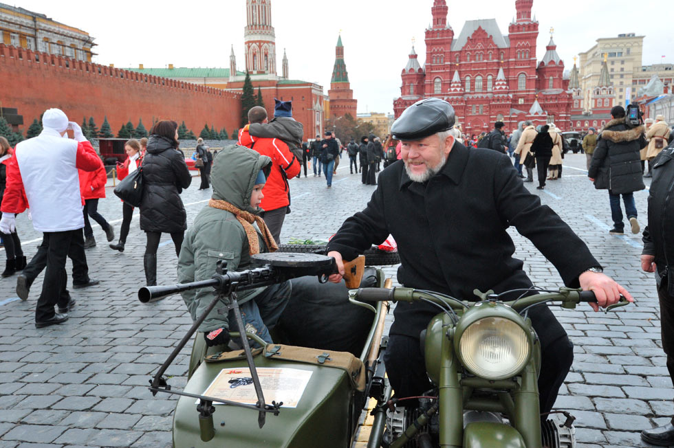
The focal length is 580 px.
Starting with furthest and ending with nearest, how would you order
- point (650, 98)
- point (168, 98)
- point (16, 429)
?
point (650, 98), point (168, 98), point (16, 429)

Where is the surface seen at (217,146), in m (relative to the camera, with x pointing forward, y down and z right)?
(50.94, -6.80, -10.39)

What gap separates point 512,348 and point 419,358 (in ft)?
2.43

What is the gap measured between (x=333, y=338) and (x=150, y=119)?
169 ft

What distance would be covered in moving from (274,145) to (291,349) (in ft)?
12.7

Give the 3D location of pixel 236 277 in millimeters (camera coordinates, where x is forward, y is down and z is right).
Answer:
(1818, 166, -311)

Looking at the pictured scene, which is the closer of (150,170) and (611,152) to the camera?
(150,170)

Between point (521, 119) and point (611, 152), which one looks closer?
point (611, 152)

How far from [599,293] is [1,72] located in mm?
39920

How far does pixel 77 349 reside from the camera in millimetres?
4371

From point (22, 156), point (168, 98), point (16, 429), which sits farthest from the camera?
point (168, 98)

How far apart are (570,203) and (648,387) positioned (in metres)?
9.25

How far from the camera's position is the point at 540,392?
91.4 inches

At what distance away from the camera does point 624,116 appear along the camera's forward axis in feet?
27.6

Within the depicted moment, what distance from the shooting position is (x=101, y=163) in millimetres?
5914

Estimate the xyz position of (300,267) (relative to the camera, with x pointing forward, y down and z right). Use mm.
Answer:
(2078, 155, -128)

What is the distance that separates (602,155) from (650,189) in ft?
21.5

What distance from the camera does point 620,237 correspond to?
8.20 metres

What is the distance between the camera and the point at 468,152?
252 cm

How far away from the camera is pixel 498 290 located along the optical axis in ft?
7.99

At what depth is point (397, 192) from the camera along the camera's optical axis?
2611 millimetres

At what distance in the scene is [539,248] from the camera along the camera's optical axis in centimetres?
229
